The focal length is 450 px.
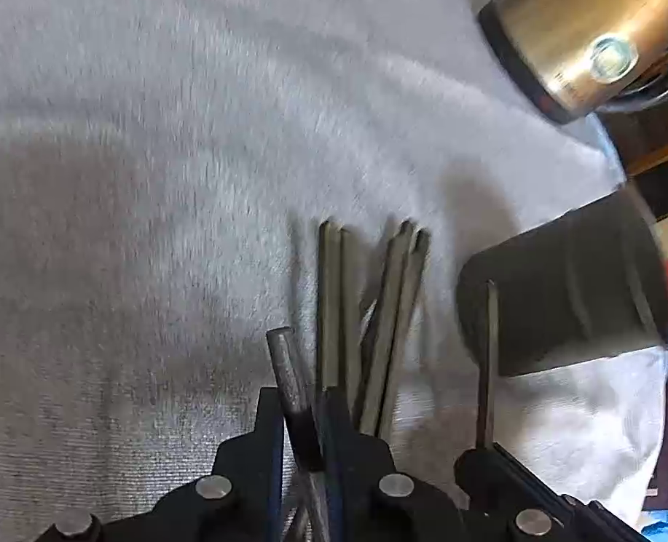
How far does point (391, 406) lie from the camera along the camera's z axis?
182 mm

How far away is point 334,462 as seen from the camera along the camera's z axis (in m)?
0.090

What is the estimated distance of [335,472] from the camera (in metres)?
0.087

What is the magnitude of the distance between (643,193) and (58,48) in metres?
2.545

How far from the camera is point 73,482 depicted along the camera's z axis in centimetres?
11.7

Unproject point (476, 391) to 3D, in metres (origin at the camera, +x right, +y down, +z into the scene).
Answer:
(0.078, 0.065, 0.229)

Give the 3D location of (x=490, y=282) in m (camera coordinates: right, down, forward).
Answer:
(0.082, 0.006, 0.224)

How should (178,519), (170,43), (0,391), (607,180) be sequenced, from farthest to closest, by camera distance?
(607,180) → (170,43) → (0,391) → (178,519)

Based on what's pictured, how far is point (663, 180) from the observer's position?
1.846 m

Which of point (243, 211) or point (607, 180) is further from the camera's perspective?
point (607, 180)

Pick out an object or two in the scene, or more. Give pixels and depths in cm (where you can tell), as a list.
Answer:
- single chopstick (288, 370)
- counter (4, 150): 13.3 cm

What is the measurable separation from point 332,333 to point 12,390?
0.124 m

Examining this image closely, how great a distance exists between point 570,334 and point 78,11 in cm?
28.9

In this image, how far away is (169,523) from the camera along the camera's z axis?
0.063 m

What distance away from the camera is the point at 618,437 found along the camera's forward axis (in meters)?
0.314

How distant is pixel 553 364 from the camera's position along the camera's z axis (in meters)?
0.219

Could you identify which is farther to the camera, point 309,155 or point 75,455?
point 309,155

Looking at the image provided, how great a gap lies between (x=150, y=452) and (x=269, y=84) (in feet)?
0.588
